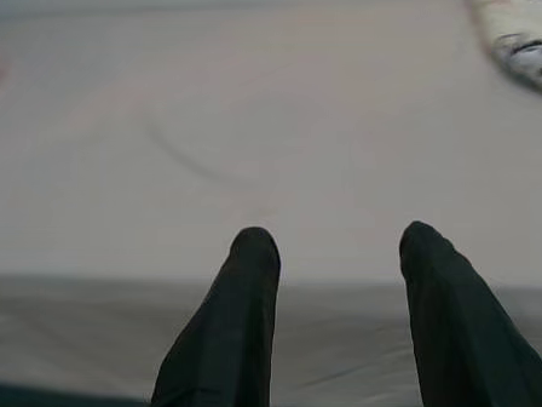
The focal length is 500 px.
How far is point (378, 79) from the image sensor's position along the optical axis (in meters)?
0.828

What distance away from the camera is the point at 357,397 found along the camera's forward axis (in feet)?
2.018

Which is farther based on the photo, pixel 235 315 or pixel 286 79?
pixel 286 79

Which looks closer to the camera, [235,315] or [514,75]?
[235,315]

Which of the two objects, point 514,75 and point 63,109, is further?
point 63,109

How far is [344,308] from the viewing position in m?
0.521

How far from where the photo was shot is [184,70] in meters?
0.937

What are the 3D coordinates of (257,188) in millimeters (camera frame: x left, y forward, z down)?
(18, 662, -21)

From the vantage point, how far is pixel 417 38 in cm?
92.5

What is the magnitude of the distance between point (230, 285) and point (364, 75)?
81.2cm

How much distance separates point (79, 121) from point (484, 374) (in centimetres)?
89.1

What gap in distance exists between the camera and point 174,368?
6.7cm

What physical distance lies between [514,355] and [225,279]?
4.4 centimetres

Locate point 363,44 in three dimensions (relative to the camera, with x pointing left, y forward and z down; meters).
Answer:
(-0.177, 0.929, -0.305)

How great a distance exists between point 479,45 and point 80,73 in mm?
771

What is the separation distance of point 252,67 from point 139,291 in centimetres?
49.0

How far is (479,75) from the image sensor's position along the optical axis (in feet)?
2.646

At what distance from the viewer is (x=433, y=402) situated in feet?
0.249

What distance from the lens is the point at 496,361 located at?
0.210 ft

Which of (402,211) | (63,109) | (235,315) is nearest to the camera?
(235,315)

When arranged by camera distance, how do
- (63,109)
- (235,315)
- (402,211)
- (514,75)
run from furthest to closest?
(63,109), (514,75), (402,211), (235,315)

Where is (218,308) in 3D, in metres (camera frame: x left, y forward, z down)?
(0.008, 0.073, 0.015)
